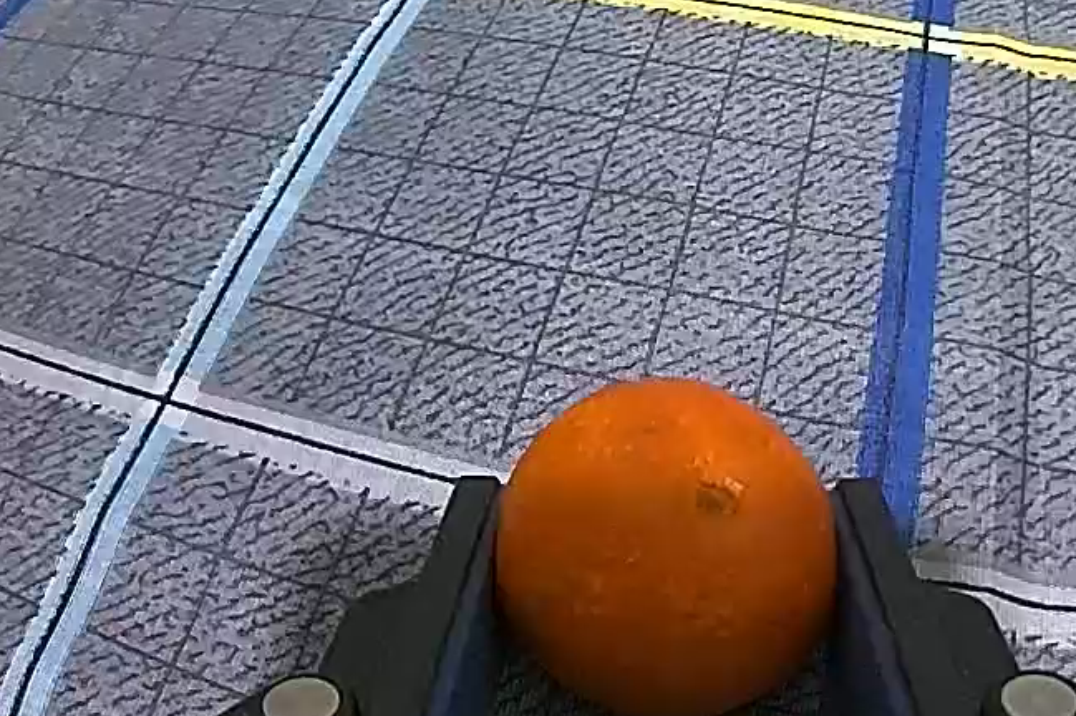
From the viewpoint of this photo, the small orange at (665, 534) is 3.9 in away.
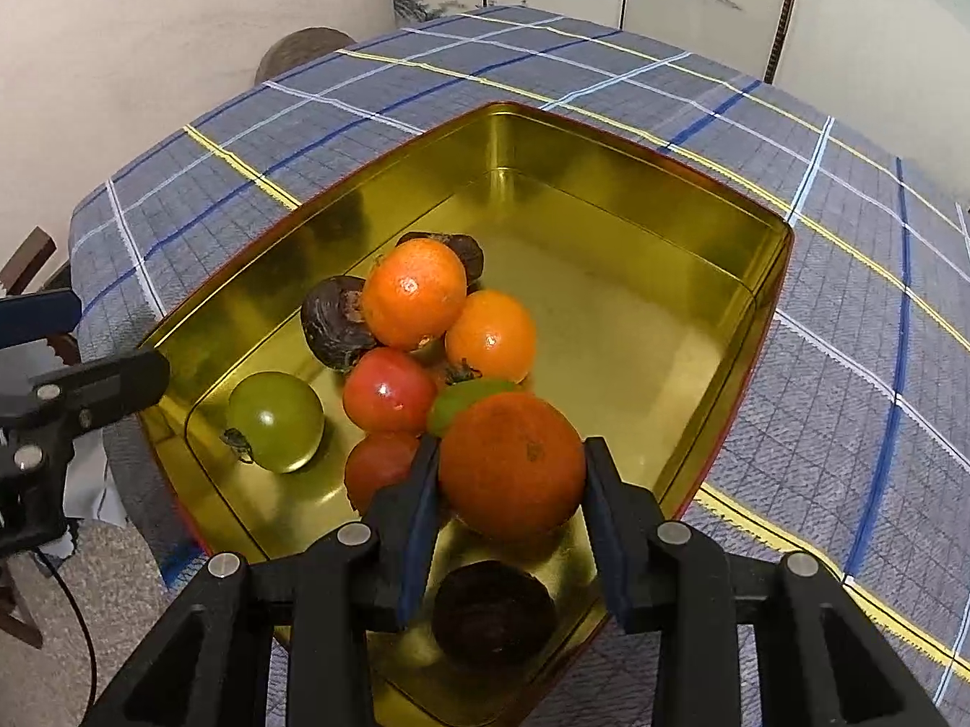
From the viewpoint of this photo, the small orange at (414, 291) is 5.5 in away.
